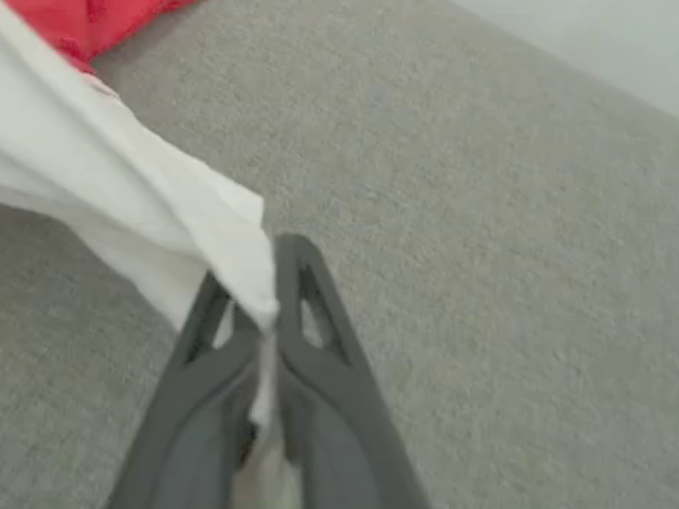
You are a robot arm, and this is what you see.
Give the depth of the spot at (575, 15) relative to the camera. [mm]

455mm.

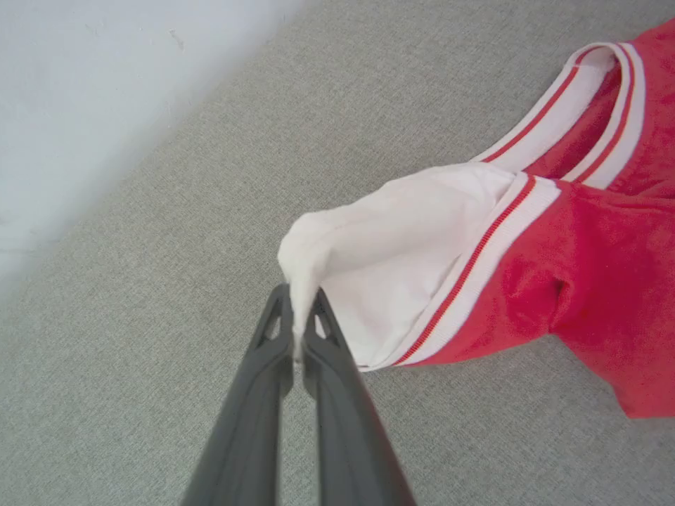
Give the depth of the spot at (6, 458) relative to the camera. [mm]

209mm.

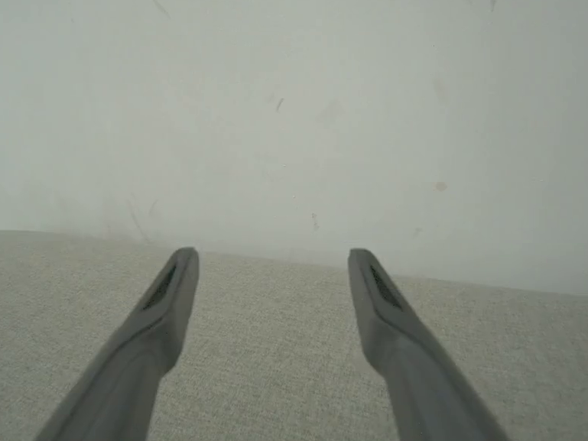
Give the depth of the spot at (249, 334) relative to the camera. [mm]

255mm.

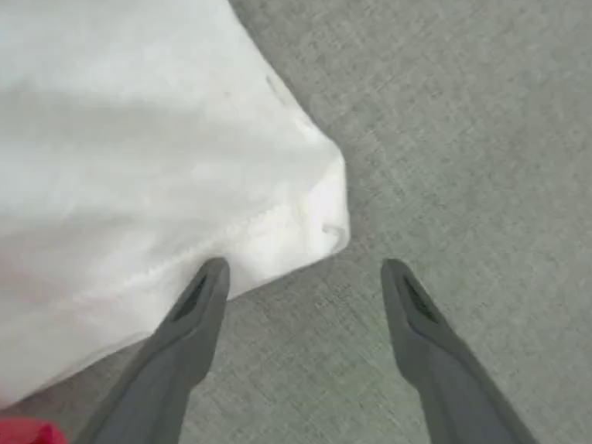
Give the depth of the spot at (261, 435) relative to the camera. [mm]

138mm.

